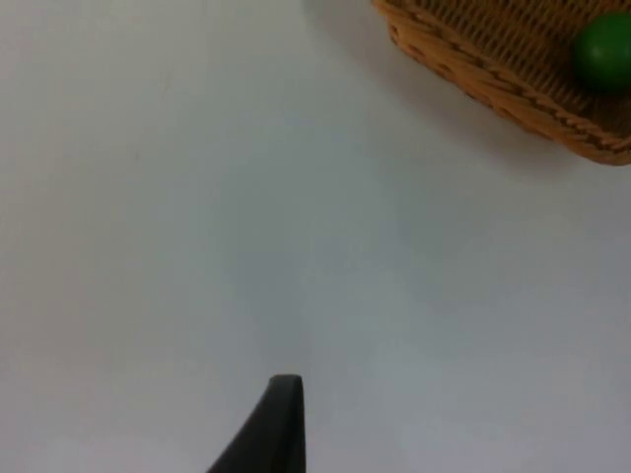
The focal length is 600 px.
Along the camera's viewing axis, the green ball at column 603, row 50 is 33.9 cm out.
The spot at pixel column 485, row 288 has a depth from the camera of 35.7 cm.
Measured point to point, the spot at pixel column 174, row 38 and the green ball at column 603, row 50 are 25.2 cm apart.
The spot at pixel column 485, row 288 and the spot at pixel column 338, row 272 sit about 8.7 cm from each other.
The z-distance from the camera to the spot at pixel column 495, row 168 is 37.4 cm.
